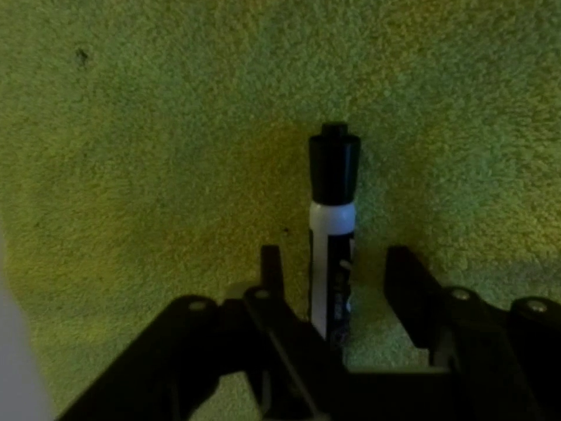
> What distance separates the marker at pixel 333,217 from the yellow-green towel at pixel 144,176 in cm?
8.7 centimeters
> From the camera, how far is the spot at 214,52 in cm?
16.1 centimeters
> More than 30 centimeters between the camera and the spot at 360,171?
no
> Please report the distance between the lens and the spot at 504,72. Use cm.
14.1 centimeters
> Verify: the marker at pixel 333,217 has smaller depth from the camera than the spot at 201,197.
yes
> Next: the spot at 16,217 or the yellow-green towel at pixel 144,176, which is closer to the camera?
the yellow-green towel at pixel 144,176
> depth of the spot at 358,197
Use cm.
16.7 centimeters
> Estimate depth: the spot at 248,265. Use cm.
19.0 centimeters
